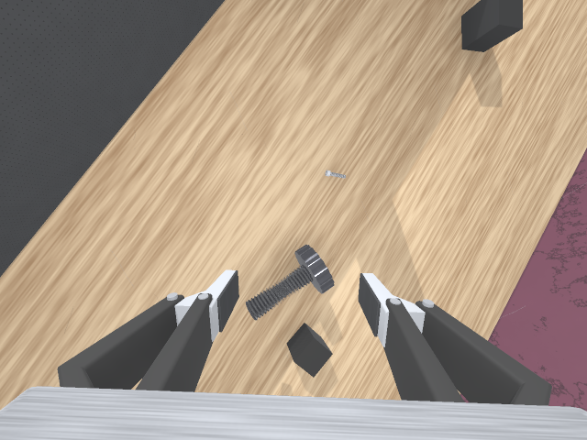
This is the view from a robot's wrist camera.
how far to the cube @ (491,23) from gripper tips in each direction
Give it in centimetres. -> 21.7 centimeters right, 23.8 centimeters up and 16.7 centimeters forward
How far left or right, up or down, and forward or back must the fingertips move to reach the block @ (308,350) (centimetres)? -> 1.0 centimeters right, 9.9 centimeters down and 5.2 centimeters forward
For the fingertips to meet the bolt @ (334,174), what sideways, vertical and forward/back shift is required (centimetres)? -> 3.8 centimeters right, 6.9 centimeters up and 11.2 centimeters forward
State whether point (338,128) appears left or right of the gripper. -> right
My hand camera: how far up or down to point (338,128) from my aim (centimetres)? -> 11.8 centimeters up
alignment move for point (456,0) (centimetres)? -> 19.5 centimeters right and 28.2 centimeters up
Where does point (231,214) sit, left or right, with respect to the gripper? -> left
The bolt @ (293,282) closer than 3.1 centimeters to the fingertips? -> no
